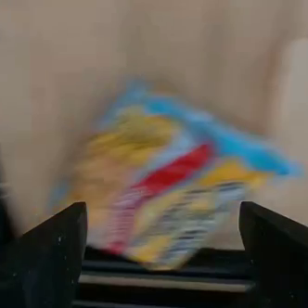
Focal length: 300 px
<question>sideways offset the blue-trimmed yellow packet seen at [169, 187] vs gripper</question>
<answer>7 mm right.</answer>
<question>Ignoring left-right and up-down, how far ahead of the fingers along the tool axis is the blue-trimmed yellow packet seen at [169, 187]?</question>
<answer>About 63 mm.</answer>
